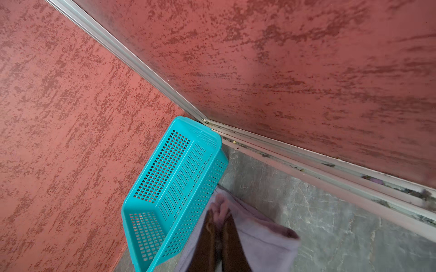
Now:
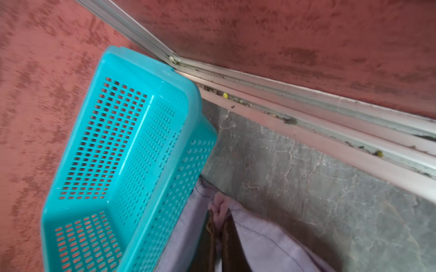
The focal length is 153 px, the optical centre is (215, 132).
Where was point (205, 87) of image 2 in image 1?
[223, 137]
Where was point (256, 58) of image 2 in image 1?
[249, 124]
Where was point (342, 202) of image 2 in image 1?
[282, 189]
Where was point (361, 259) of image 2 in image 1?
[289, 214]
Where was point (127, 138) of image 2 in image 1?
[175, 164]
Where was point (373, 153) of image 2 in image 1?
[300, 170]
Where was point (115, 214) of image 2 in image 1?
[160, 214]
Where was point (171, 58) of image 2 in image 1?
[204, 120]
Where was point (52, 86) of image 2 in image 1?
[146, 132]
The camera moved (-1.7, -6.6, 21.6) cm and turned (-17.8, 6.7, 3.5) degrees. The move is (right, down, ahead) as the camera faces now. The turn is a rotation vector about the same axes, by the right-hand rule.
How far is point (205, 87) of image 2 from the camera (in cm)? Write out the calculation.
In image 1: (223, 137)
Lens distortion: small
With the camera's turn undone = (223, 137) rotated by (17.8, -6.7, -3.5) degrees = (204, 88)
Disparity in x = 204 - 205 = -1 px, too small to triangulate
Depth by eye: about 30.8 cm
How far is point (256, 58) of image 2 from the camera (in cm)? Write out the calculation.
In image 1: (249, 124)
Lens distortion: small
With the camera's turn undone = (249, 124) rotated by (17.8, -6.7, -3.5) degrees = (230, 73)
Disparity in x = 230 - 256 = -26 px
Pixels from centre = 230 - 215 = 15 px
Depth = (focal length * move right - pixels from centre * move ahead) / disparity = (153 * (-1.7) - 15 * 21.6) / (-26) = (-260.1 - 324) / (-26) = -584.1 / (-26) = 22.5 cm
